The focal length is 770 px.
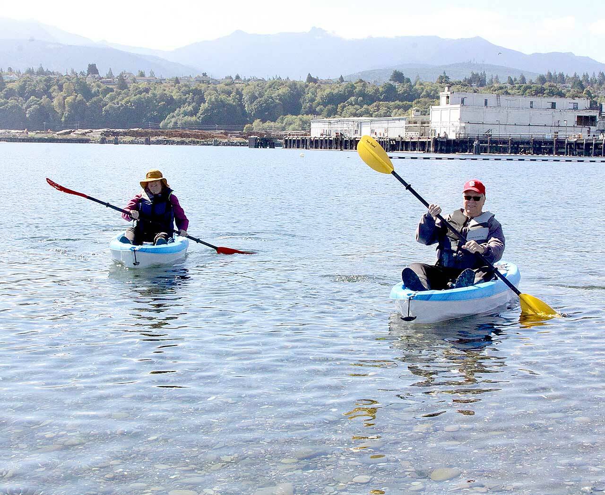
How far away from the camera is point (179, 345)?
10.7 m

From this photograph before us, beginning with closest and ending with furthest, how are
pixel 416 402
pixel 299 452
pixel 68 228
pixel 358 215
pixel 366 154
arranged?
pixel 299 452 < pixel 416 402 < pixel 366 154 < pixel 68 228 < pixel 358 215

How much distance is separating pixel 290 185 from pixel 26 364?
45.0 m

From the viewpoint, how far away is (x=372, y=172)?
76.0m

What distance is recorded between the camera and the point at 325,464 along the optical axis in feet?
22.5

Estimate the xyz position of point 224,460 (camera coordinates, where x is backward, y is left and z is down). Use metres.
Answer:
(-6.92, 0.70, 1.91)

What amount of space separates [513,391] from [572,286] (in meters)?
7.76

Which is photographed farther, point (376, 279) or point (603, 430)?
point (376, 279)

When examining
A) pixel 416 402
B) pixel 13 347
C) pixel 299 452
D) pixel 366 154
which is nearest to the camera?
pixel 299 452

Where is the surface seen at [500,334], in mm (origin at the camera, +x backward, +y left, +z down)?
(-11734, -3012, 1321)

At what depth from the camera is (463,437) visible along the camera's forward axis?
297 inches

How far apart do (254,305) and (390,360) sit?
158 inches

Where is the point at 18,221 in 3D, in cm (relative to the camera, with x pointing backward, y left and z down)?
(-2762, 1015, -91)

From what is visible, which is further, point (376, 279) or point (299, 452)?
point (376, 279)

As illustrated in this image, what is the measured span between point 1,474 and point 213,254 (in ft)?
44.8

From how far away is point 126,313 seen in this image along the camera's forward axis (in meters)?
12.8

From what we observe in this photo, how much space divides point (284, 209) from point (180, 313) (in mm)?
21933

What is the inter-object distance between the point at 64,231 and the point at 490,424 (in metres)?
19.7

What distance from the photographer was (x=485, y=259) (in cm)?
1207

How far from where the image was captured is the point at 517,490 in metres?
6.42

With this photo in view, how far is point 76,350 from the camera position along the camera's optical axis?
34.1ft

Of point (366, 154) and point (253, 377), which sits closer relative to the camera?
point (253, 377)

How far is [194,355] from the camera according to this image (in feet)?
33.5
